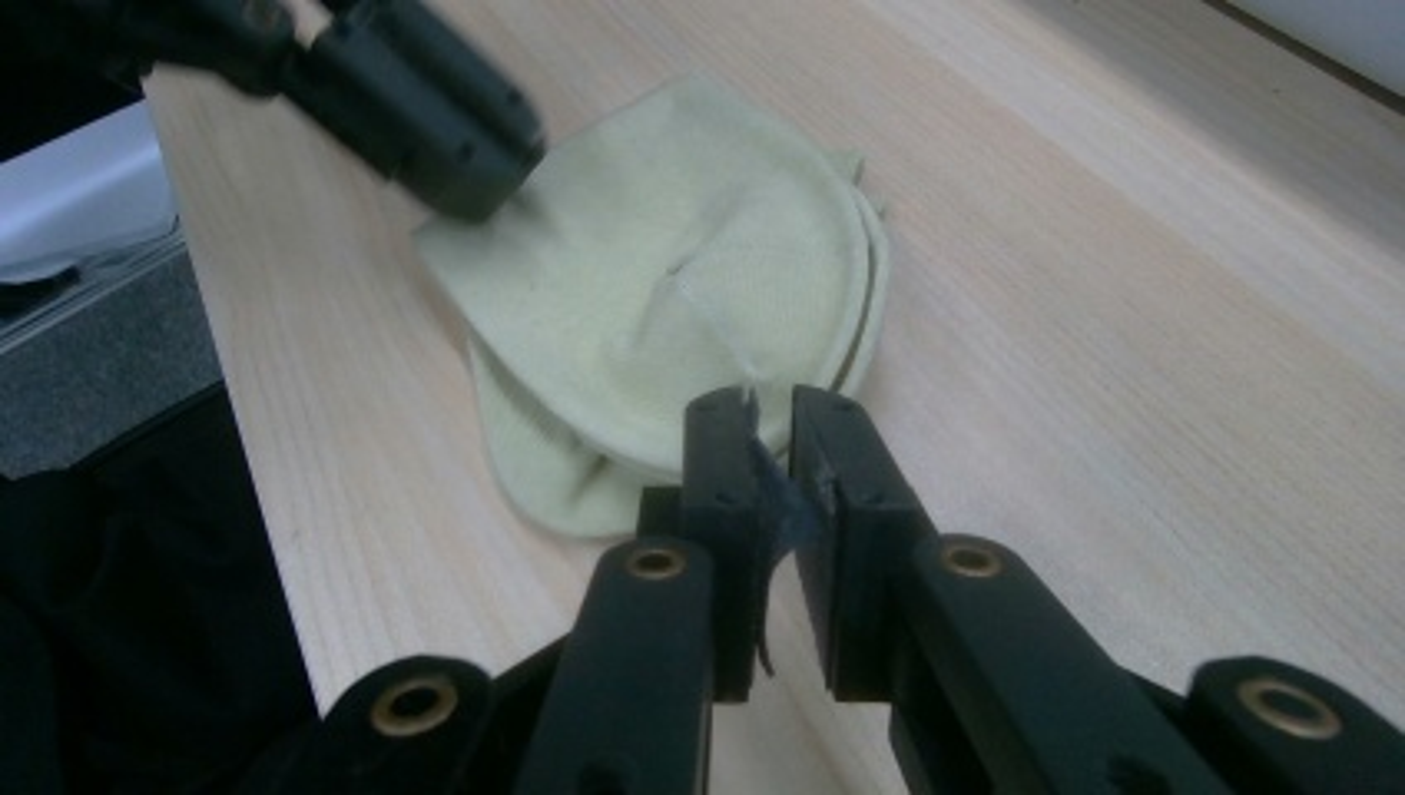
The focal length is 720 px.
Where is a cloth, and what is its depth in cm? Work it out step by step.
Position in the image: (671, 276)
Endpoints: (478, 400), (859, 193)
Size in the image = sqrt((859 - 478)^2 + (400 - 193)^2) = 434 px
Physical size ≈ 8.6 cm
Depth = focal length * physical size / size in the image = 720 * 8.6 / 434 = 14.3 cm
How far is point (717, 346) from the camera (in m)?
0.119
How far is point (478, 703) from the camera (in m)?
0.055
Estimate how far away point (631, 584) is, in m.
0.064
